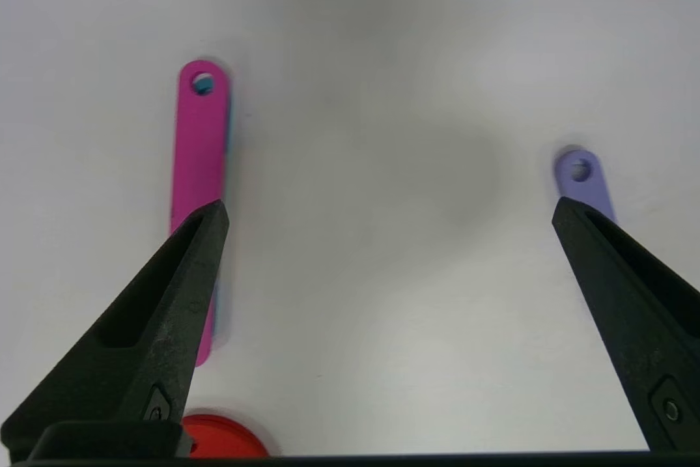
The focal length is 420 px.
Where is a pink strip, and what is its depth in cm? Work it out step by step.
Pixel: (202, 109)
Edges: (175, 145), (225, 148)
Span in the image = sqrt((225 - 175)^2 + (148 - 145)^2) = 50 px
Actual span: about 2.0 cm
Depth = focal length * actual span / span in the image = 420 * 2.0 / 50 = 16.8 cm
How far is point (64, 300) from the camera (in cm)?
19.4
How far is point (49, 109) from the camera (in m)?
0.183
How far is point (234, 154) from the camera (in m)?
0.185
